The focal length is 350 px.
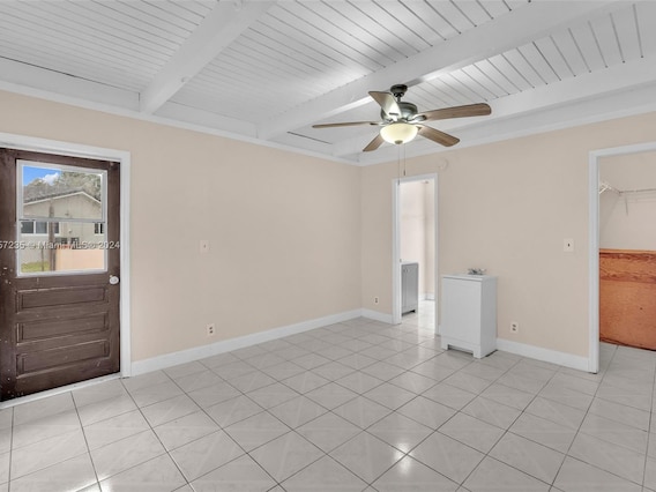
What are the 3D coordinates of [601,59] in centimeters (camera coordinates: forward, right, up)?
(263, 215, 147)

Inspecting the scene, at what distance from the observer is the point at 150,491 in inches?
73.1

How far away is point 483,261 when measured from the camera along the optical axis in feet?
13.4

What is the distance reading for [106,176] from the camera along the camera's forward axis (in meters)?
3.28

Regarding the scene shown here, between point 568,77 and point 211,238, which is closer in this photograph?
point 568,77

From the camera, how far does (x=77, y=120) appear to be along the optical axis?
10.1ft

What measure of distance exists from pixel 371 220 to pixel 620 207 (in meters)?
3.36

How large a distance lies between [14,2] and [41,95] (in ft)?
3.16

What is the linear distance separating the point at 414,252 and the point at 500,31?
514 centimetres

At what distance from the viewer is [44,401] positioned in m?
2.90

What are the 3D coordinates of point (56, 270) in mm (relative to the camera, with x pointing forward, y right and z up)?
(3061, -2327, -213)

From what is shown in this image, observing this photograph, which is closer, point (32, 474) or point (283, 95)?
point (32, 474)

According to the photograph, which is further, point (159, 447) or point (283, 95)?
point (283, 95)

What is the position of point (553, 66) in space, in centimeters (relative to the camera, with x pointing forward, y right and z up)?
(277, 186, 148)

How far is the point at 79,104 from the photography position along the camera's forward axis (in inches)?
121

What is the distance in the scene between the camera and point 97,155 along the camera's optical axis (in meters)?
3.19

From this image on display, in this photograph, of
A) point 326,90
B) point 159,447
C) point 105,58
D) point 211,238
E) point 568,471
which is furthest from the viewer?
point 211,238

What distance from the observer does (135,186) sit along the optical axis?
11.1 feet

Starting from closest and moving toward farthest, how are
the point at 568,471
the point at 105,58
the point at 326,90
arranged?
the point at 568,471
the point at 105,58
the point at 326,90

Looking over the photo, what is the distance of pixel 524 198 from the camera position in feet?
12.2

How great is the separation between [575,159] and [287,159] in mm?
3258

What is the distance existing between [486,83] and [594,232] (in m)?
1.76

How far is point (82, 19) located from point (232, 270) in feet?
8.34
